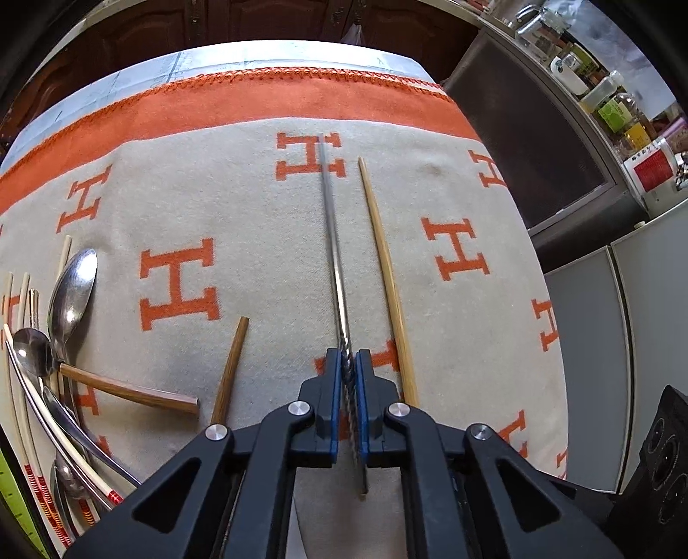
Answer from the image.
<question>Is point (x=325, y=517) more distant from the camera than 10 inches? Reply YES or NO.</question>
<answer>NO</answer>
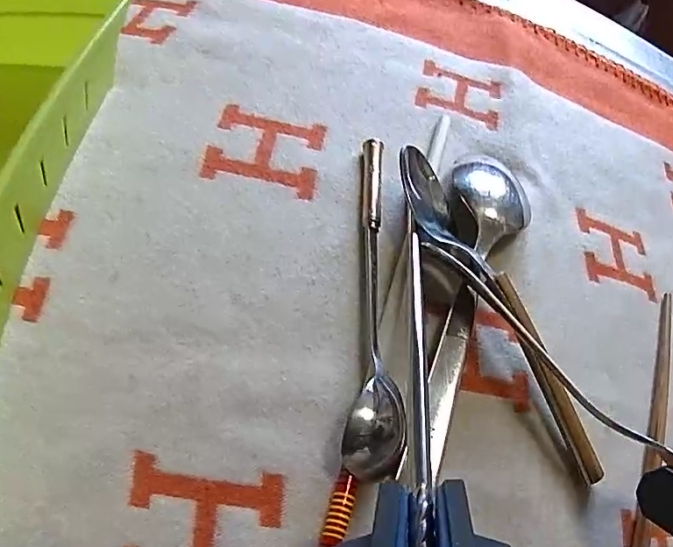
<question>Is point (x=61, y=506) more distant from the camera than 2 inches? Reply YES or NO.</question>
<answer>YES</answer>
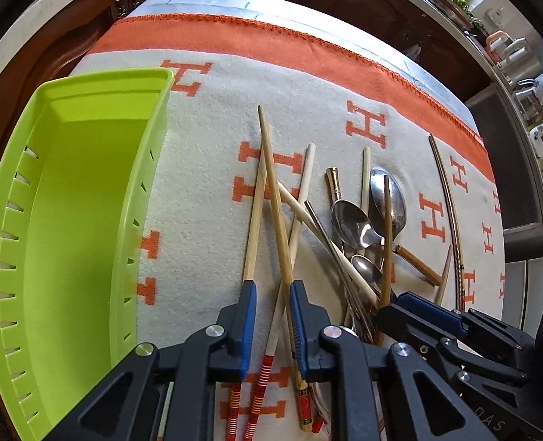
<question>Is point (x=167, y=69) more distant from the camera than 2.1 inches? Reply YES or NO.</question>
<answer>YES</answer>
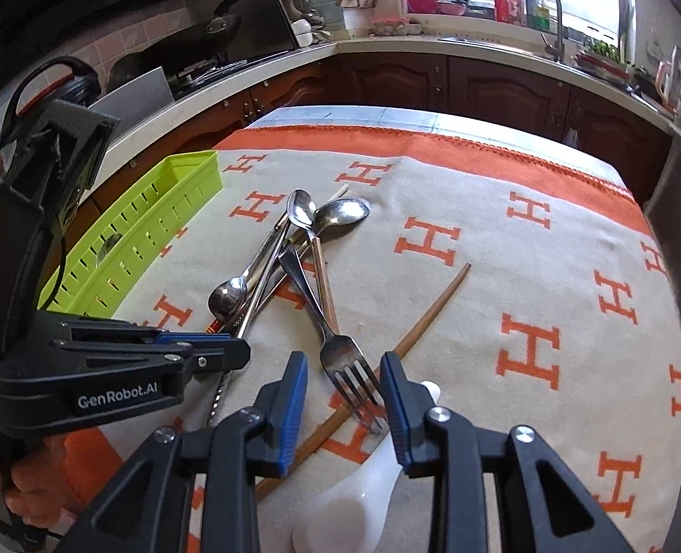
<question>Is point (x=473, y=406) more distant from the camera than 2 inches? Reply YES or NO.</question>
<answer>YES</answer>
